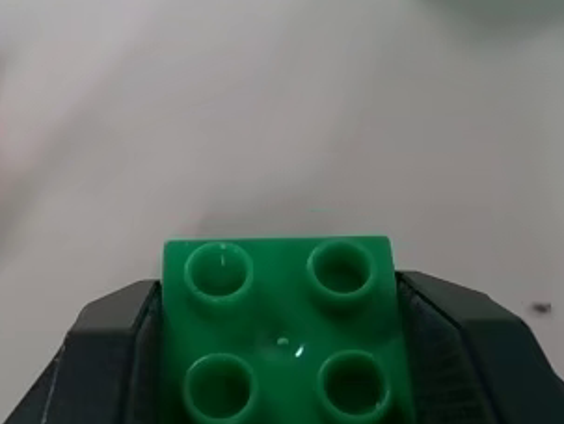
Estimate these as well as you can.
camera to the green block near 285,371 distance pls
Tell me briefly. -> The z-distance from the camera to the green block near 285,371 is 3.6 inches.
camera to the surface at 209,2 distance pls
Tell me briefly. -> The z-distance from the camera to the surface at 209,2 is 6.7 inches.
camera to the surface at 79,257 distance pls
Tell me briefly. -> The z-distance from the camera to the surface at 79,257 is 5.2 inches.
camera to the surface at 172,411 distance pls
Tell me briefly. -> The z-distance from the camera to the surface at 172,411 is 3.5 inches.
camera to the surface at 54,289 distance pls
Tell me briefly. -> The z-distance from the camera to the surface at 54,289 is 5.0 inches.
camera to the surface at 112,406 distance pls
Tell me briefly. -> The z-distance from the camera to the surface at 112,406 is 2.6 inches.
